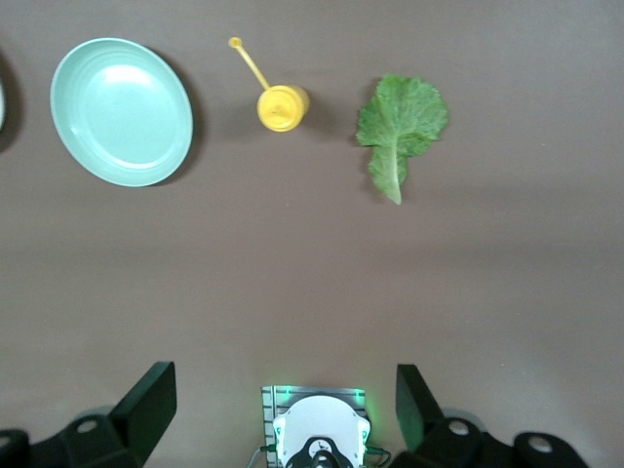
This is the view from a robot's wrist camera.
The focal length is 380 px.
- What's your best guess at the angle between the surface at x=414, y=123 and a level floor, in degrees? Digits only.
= 19
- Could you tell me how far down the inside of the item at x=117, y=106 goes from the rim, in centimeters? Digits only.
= 1.7
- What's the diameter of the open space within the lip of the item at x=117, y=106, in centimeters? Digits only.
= 19.3
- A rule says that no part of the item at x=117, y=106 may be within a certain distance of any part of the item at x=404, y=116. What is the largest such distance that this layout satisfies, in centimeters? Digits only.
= 23.3
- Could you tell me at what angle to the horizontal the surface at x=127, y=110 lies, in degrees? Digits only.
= 0
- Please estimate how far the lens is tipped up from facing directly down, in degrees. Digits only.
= 21
